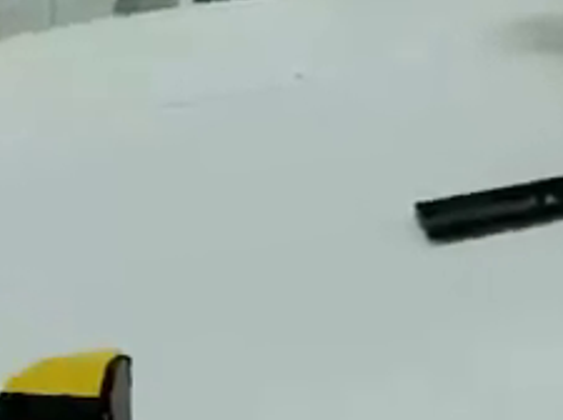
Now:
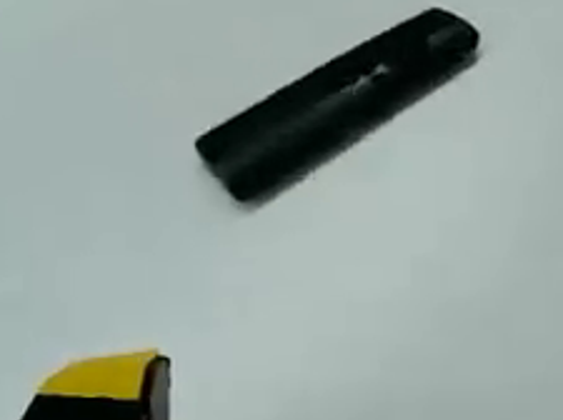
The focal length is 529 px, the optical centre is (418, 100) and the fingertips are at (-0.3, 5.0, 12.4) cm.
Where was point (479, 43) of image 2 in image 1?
out of view
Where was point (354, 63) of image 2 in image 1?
[524, 190]
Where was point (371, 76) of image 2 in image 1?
[540, 200]
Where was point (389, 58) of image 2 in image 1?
[554, 192]
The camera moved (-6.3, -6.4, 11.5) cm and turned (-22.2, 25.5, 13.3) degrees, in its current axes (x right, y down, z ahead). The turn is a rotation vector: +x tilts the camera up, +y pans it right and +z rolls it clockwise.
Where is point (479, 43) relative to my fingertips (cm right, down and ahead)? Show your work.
Match in image 1: out of view, so can't triangulate
Depth by eye ≈ 27.8 cm
Right of the camera = (x - centre x) * depth / focal length = (479 - 418) * 27.8 / 529 = 3.2 cm
Down from the camera = (y - centre y) * depth / focal length = (43 - 100) * 27.8 / 529 = -3.0 cm
From the fingertips = (right, down, depth) - fingertips = (3.2, -3.0, 27.8) - (-0.3, 5.0, 12.4) = (3.5, -8.0, 15.4) cm
If I closed now, would that point be between the fingertips? no
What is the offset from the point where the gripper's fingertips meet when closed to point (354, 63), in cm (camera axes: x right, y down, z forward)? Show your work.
Match in image 1: (524, 190)
Lens distortion: small
With the camera's turn undone = (524, 190) rotated by (22.2, -25.5, -13.3) degrees = (277, -19)
Disparity in y = -19 - 63 = -82 px
Pixels from centre = -19 - 100 = -119 px
Depth = (focal length * move down - pixels from centre * move ahead) / disparity = (529 * (-6.4) - (-119) * 11.5) / (-82) = (-3385.6 - (-1368.5)) / (-82) = -2017.1 / (-82) = 24.6 cm
Right of the camera = (x - centre x) * depth / focal length = (354 - 418) * 24.6 / 529 = -3.0 cm
Down from the camera = (y - centre y) * depth / focal length = (63 - 100) * 24.6 / 529 = -1.7 cm
From the fingertips = (right, down, depth) - fingertips = (-3.0, -1.7, 24.6) - (-0.3, 5.0, 12.4) = (-2.7, -6.7, 12.2) cm
If I closed now, would that point be between the fingertips? no
